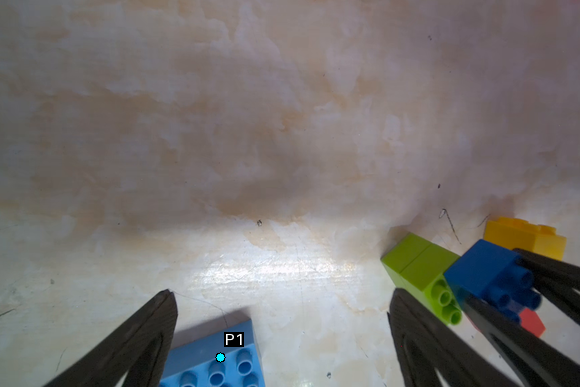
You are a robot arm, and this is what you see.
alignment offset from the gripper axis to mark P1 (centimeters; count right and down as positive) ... -3, 6
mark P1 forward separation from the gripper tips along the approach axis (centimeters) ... 1
